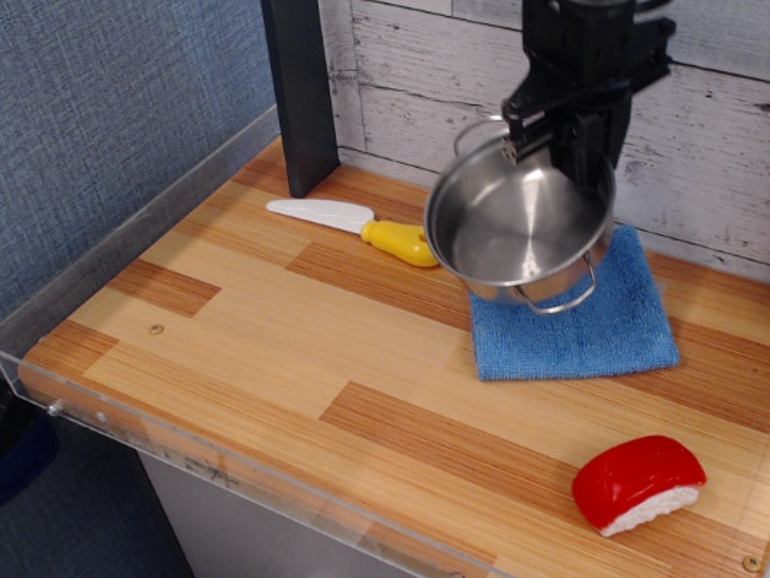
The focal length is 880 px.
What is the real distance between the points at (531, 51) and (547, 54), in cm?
1.2
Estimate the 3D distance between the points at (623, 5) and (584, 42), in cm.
2.5
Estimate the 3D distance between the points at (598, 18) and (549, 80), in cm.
4.0
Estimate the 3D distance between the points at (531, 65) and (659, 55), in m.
0.071
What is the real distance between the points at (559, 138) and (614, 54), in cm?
4.6
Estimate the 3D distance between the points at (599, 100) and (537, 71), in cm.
3.6
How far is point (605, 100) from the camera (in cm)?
42.9
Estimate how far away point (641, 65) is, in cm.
44.0
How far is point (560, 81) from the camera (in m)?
0.407
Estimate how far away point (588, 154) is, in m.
0.432
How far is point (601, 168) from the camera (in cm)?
46.2
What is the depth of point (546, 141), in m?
0.420
